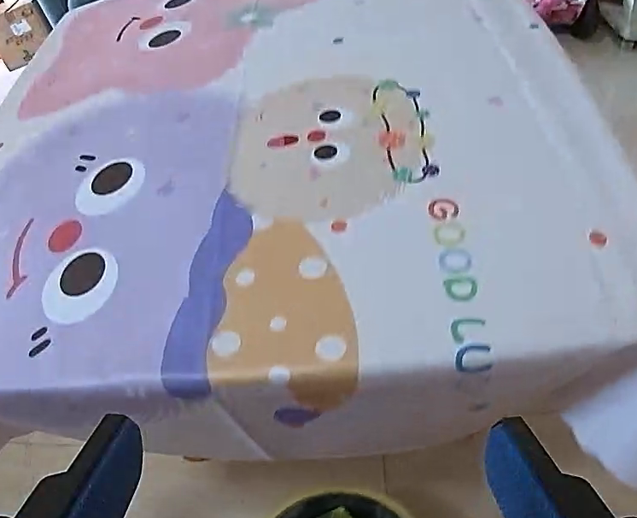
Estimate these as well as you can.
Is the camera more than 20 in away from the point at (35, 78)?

yep

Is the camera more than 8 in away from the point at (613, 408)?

yep

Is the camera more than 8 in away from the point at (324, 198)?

yep

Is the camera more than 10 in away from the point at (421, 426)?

yep

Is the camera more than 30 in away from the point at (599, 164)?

nope

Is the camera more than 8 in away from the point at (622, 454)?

yep

